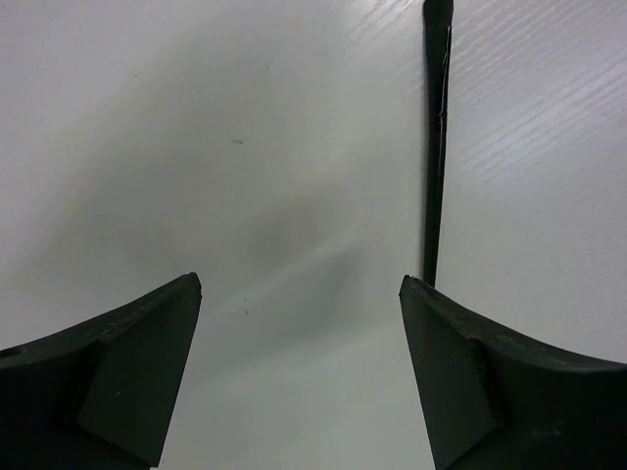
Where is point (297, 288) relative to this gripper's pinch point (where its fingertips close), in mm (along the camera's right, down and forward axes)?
(-4, 9, 53)

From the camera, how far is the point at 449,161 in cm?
17.1

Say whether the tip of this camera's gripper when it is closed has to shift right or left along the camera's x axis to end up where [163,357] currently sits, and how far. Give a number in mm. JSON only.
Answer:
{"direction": "left", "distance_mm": 40}

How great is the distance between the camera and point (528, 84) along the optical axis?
157 mm

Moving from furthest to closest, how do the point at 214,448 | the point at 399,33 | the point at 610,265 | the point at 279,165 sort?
the point at 214,448 → the point at 610,265 → the point at 279,165 → the point at 399,33

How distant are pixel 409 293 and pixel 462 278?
0.074 meters

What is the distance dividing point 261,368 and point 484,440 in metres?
0.169

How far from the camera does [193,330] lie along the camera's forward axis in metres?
0.144

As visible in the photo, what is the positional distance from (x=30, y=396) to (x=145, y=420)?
0.154 ft

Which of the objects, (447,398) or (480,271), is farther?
(480,271)

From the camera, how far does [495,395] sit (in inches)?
2.82

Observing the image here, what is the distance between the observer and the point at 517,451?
0.068 meters

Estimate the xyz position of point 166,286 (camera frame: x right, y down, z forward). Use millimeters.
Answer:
(-51, 17, 130)

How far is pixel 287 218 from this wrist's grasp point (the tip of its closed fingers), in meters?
0.044

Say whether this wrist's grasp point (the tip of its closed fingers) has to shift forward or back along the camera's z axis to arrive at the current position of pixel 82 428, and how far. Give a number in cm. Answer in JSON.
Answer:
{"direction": "back", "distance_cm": 7.3}

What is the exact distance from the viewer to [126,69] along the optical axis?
0.504ft

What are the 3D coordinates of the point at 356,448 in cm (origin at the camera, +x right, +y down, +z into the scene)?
(2.7, 14.7, 26.2)

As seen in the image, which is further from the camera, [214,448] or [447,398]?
[214,448]

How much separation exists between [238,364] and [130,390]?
0.136 m

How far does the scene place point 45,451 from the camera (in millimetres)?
69

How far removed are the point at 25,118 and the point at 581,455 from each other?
21.0 centimetres

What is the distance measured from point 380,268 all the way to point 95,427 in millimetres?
143

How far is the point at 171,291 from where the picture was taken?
0.124 meters

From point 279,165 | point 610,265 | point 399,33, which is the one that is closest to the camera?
point 399,33

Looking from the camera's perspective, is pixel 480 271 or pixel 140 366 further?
pixel 480 271

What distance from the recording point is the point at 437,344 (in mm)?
106

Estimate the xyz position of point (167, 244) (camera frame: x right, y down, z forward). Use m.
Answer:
(-0.074, 0.004, 0.190)
